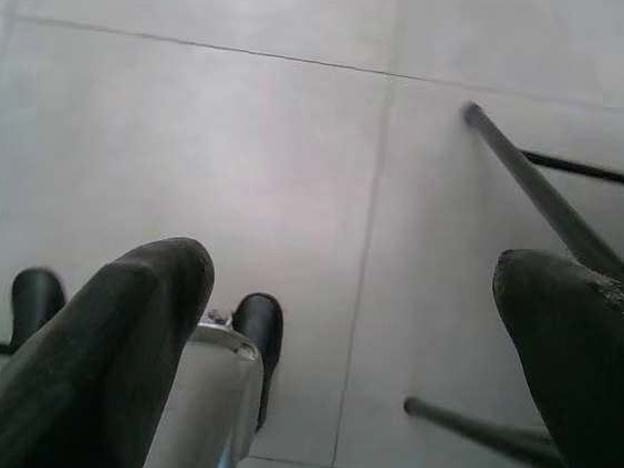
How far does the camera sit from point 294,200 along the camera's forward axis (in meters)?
0.641

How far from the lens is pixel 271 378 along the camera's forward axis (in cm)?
64.1

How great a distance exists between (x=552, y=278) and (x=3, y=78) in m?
0.765

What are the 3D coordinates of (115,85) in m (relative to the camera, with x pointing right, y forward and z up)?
(-0.278, 0.634, 0.210)

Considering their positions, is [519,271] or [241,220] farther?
[241,220]

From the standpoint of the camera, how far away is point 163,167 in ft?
2.085

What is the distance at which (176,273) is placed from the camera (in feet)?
0.275

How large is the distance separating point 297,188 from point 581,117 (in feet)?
1.421

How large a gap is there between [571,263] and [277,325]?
562mm

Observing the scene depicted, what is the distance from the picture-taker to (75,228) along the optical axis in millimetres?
634

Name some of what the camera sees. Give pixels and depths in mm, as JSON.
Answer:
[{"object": "stool", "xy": [540, 187], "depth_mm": 390}]

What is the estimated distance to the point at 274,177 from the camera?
2.101 ft

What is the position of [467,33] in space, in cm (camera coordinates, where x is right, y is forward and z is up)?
(22.8, 64.7, 29.4)

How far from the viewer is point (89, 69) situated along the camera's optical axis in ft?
2.079

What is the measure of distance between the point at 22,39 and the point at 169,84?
21.5cm

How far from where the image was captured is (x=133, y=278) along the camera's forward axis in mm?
72

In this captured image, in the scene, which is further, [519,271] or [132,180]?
[132,180]

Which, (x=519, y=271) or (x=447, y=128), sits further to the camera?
(x=447, y=128)
